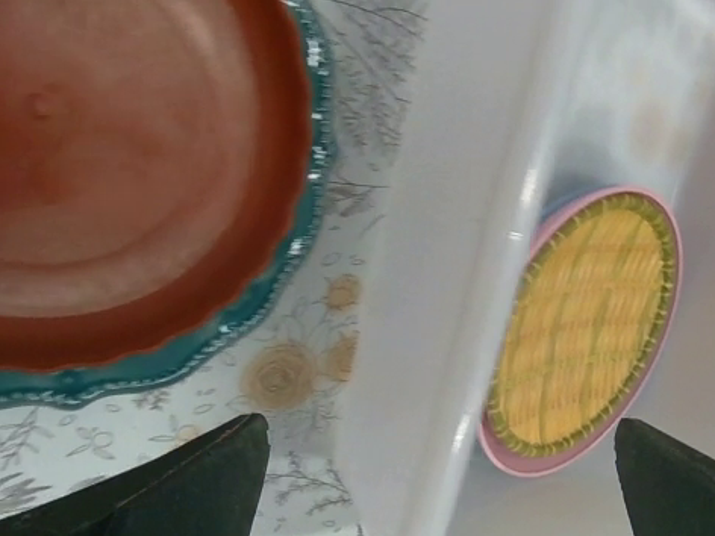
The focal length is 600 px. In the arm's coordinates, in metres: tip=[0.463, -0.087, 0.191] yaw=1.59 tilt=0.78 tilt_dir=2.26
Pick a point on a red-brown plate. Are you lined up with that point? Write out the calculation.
Red-brown plate: pixel (143, 132)
Where the gripper would land if lowered vertically: (248, 296)
Offset right in the image ≈ -0.026 m
Offset up in the image ≈ 0.064 m
Image right, in the arm's axes = (cos(yaw), sin(yaw)) = (cos(1.59), sin(1.59)) = (-0.019, 1.000)
Image up, in the arm's axes = (-sin(yaw), cos(yaw)) = (-1.000, -0.019)
Move = offset right * image right + offset up * image up = -0.026 * (-0.019, 1.000) + 0.064 * (-1.000, -0.019) = (-0.064, -0.027) m
Goal = tip + move = (0.463, -0.087) + (-0.064, -0.027) = (0.399, -0.114) m
Length of the move = sqrt((-0.064)^2 + (-0.027)^2) = 0.069 m
Lined up (within 0.02 m)? 0.069 >= 0.02, so no
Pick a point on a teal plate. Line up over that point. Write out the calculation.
Teal plate: pixel (74, 388)
Where the gripper would land if lowered vertically: (248, 296)
Offset right in the image ≈ -0.068 m
Offset up in the image ≈ -0.025 m
Image right, in the arm's axes = (cos(yaw), sin(yaw)) = (cos(1.59), sin(1.59)) = (-0.019, 1.000)
Image up, in the arm's axes = (-sin(yaw), cos(yaw)) = (-1.000, -0.019)
Move = offset right * image right + offset up * image up = -0.068 * (-0.019, 1.000) + (-0.025) * (-1.000, -0.019) = (0.026, -0.068) m
Goal = tip + move = (0.463, -0.087) + (0.026, -0.068) = (0.489, -0.155) m
Length of the move = sqrt(0.026^2 + (-0.068)^2) = 0.073 m
Already lined up (within 0.02 m)? 0.073 >= 0.02, so no
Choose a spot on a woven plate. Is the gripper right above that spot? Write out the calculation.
Woven plate: pixel (597, 291)
Where the gripper would land if lowered vertically: (248, 296)
Offset right in the image ≈ 0.228 m
Offset up in the image ≈ -0.043 m
Image right, in the arm's axes = (cos(yaw), sin(yaw)) = (cos(1.59), sin(1.59)) = (-0.019, 1.000)
Image up, in the arm's axes = (-sin(yaw), cos(yaw)) = (-1.000, -0.019)
Move = offset right * image right + offset up * image up = 0.228 * (-0.019, 1.000) + (-0.043) * (-1.000, -0.019) = (0.039, 0.229) m
Goal = tip + move = (0.463, -0.087) + (0.039, 0.229) = (0.502, 0.142) m
Length of the move = sqrt(0.039^2 + 0.229^2) = 0.232 m
Lined up (within 0.02 m)? 0.232 >= 0.02, so no
